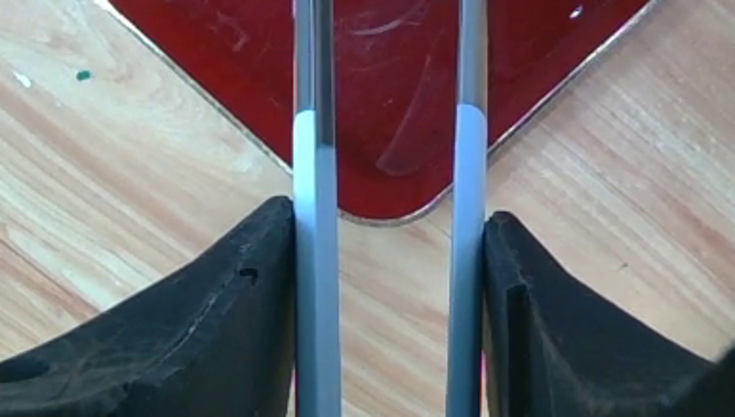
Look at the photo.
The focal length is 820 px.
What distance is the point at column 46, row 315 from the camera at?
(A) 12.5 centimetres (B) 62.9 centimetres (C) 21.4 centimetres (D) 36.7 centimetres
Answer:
(D)
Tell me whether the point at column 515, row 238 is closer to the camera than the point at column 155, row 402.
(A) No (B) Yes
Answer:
(A)
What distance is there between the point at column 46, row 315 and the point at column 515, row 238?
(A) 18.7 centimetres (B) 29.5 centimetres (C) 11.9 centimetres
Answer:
(B)
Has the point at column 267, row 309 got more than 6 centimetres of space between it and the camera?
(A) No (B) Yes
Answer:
(B)
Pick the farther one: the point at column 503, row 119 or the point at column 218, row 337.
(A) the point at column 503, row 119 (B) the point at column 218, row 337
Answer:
(A)
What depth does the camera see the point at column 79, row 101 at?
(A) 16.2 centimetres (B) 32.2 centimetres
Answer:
(B)
